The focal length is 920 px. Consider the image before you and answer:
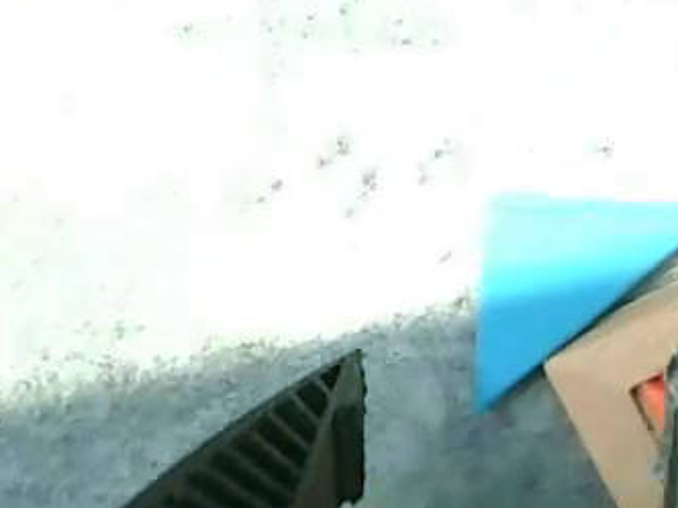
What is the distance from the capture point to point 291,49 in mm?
143

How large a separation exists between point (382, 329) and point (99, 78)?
61 mm

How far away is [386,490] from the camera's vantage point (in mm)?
162

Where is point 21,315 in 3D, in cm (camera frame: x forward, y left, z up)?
(16.4, 5.4, -1.0)

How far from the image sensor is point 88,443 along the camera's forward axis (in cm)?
16.9

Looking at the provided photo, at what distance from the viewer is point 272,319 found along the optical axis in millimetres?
157

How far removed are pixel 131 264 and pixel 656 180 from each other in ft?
0.284

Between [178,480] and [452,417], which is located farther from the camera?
[452,417]

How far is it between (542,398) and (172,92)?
0.078 m

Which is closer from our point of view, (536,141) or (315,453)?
(315,453)

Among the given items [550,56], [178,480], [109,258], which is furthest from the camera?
[109,258]

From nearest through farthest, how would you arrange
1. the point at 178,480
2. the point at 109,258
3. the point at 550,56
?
the point at 178,480
the point at 550,56
the point at 109,258

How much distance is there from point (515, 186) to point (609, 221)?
1.6cm

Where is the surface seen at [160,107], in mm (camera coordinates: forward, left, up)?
(149, 28, 23)

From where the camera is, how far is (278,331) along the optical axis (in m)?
0.157

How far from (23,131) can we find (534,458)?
100mm

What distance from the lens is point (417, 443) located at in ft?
0.520

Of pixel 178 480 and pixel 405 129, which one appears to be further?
pixel 405 129

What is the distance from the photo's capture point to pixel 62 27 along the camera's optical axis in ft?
0.487

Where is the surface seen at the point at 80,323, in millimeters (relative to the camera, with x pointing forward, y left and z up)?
(162, 44, -12)

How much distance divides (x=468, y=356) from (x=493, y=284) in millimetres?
17

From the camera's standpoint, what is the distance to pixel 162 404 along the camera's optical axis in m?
0.164

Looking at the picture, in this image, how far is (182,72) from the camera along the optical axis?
0.147 metres
